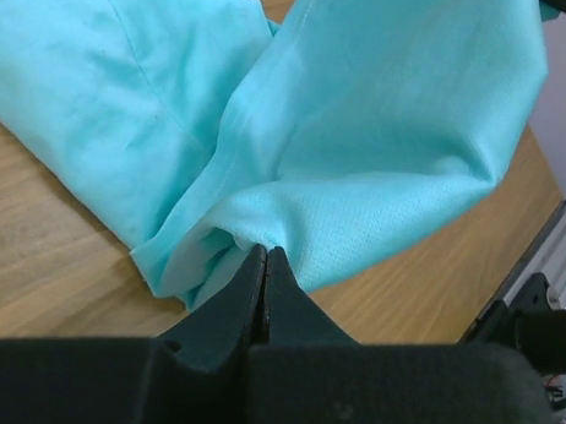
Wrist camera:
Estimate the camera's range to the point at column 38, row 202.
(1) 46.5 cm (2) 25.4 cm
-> (2)
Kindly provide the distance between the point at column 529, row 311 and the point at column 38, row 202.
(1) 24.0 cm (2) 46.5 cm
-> (2)
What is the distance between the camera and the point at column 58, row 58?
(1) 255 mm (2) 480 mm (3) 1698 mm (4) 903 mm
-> (1)
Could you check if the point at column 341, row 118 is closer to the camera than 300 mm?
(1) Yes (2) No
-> (1)
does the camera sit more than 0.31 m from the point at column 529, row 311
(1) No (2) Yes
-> (2)
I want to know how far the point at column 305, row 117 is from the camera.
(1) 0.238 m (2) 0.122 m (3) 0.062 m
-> (1)
